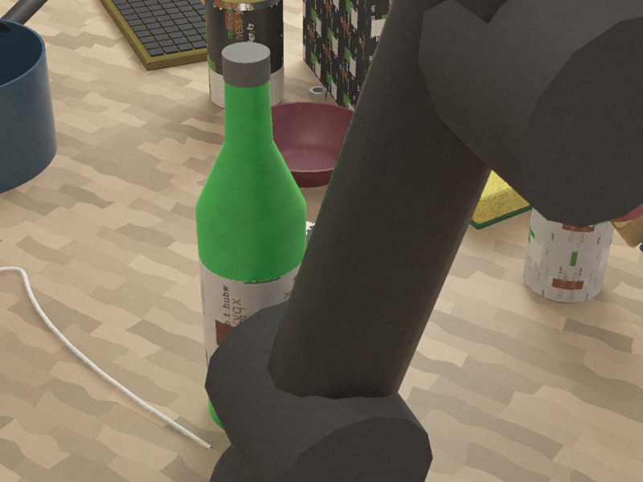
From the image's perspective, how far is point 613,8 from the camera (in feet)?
1.491

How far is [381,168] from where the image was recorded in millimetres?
557

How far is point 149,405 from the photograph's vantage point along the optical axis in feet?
2.697

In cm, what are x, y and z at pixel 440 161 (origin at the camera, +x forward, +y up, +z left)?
(54.8, 4.2, -6.2)

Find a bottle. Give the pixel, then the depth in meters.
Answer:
[247,207], 0.682 meters

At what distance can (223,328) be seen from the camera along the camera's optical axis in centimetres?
73.9

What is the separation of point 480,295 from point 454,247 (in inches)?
14.03

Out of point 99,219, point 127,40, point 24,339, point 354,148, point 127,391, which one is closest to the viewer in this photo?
point 354,148

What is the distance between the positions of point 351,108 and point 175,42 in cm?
27.8

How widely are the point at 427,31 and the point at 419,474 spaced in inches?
11.19

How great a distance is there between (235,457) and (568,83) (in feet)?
1.291

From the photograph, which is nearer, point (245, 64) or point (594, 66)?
point (594, 66)

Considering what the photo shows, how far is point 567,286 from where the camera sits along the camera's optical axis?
3.000 ft

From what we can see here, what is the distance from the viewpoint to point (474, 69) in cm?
48.8

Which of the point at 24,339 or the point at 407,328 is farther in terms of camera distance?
the point at 24,339

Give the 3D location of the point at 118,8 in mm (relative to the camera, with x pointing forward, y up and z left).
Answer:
(1413, 314, 274)

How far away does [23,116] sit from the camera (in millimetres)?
1048

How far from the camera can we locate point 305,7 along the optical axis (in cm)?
128.2
